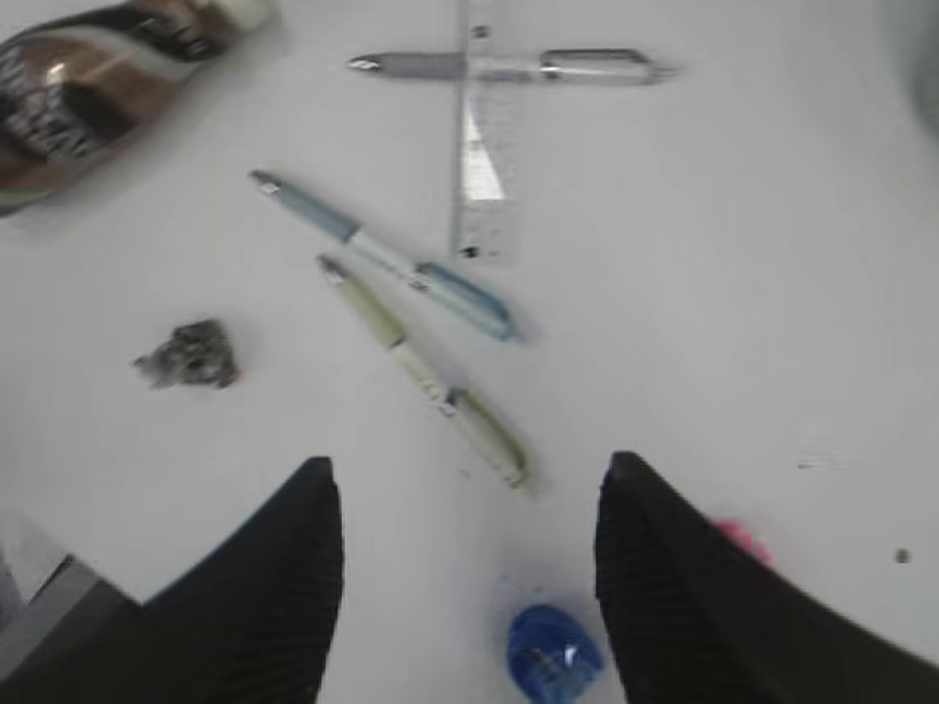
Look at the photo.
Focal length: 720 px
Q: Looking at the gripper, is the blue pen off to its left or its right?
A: left
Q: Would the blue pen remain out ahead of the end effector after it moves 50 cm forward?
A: no
